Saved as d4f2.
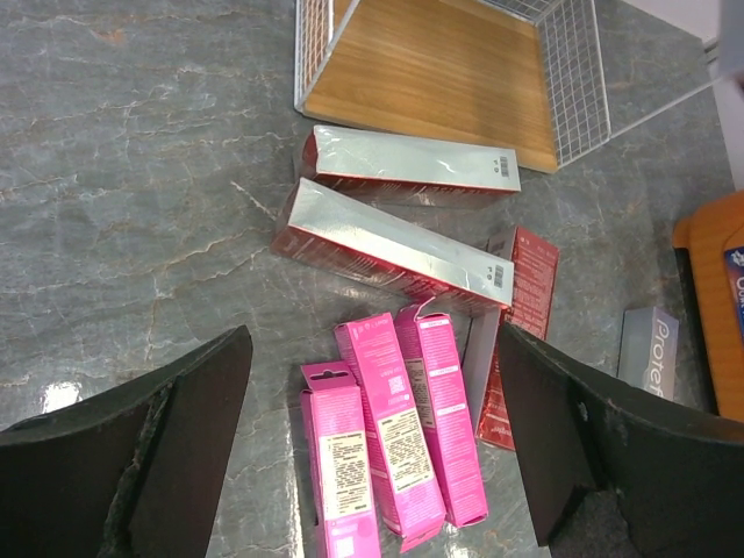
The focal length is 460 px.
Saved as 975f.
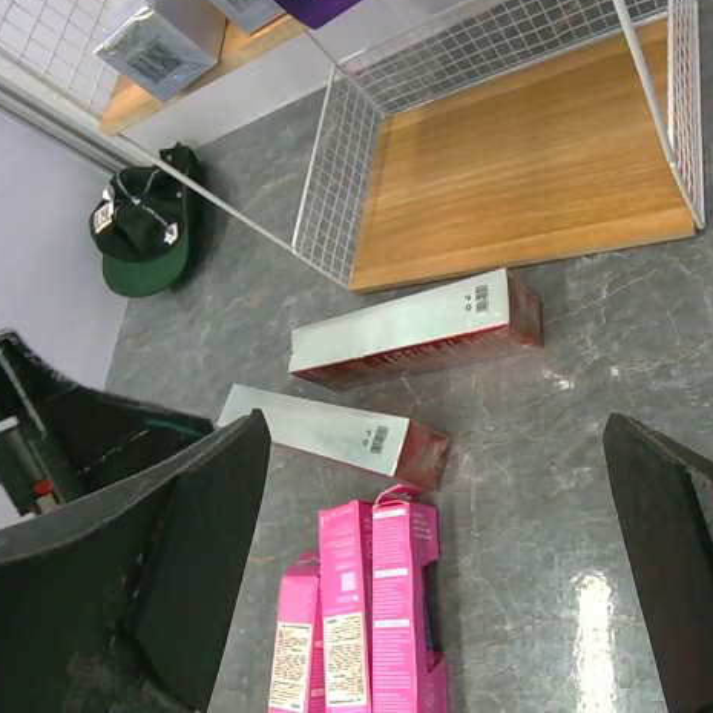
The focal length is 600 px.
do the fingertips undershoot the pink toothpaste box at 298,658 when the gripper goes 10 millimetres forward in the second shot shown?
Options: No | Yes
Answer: Yes
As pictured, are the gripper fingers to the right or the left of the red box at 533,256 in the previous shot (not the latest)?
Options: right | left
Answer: left
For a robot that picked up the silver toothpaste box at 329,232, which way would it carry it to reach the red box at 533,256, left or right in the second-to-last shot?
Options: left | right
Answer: right
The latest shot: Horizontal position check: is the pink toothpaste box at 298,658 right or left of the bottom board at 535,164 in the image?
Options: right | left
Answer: left
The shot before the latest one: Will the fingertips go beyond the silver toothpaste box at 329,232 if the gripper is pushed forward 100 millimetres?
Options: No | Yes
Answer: No
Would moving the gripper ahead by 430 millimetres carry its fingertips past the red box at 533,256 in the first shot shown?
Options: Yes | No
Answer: Yes
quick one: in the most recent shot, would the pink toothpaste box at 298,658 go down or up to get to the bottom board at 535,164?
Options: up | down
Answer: up
